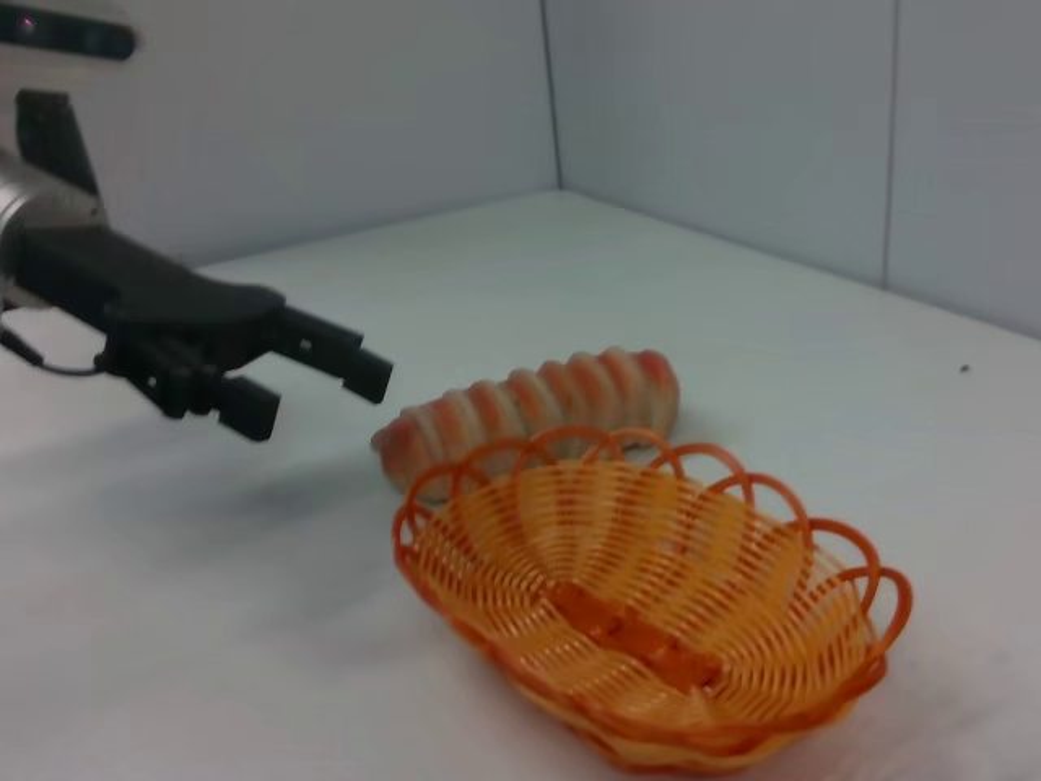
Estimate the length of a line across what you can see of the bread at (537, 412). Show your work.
Real span: about 14.4 cm
Edge pixels: (371, 446), (679, 384)
Span in pixels = sqrt((679 - 371)^2 + (446 - 384)^2) = 314 px
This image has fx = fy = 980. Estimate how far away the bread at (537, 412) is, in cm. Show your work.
Depth = focal length * real span / span in pixels = 980 * 14.4 / 314 = 44.9 cm
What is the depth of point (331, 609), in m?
0.375
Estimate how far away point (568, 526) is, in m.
0.381
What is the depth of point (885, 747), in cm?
28.8
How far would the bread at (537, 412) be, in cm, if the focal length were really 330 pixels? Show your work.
Depth = focal length * real span / span in pixels = 330 * 14.4 / 314 = 15.1 cm
